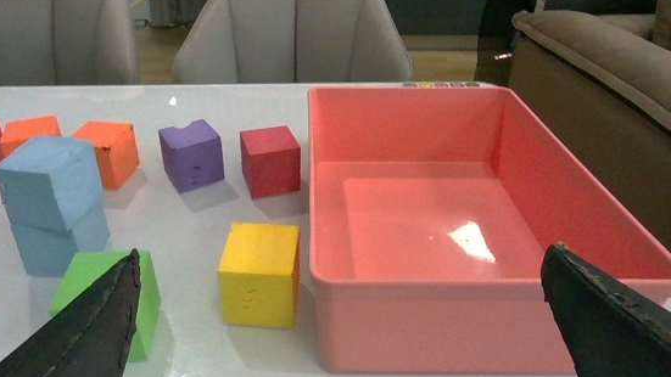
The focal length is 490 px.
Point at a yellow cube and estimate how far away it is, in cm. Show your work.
Location: (258, 273)
Edges: (256, 326), (261, 224)
Size in the image = √((261 − 256)² + (326 − 224)²) = 102 px
True size ≈ 8.5 cm
Depth = focal length × true size ÷ size in the image = 490 × 8.5 ÷ 102 = 40.8 cm
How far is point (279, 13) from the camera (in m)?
1.06
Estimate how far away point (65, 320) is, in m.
0.08
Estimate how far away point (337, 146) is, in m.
0.62
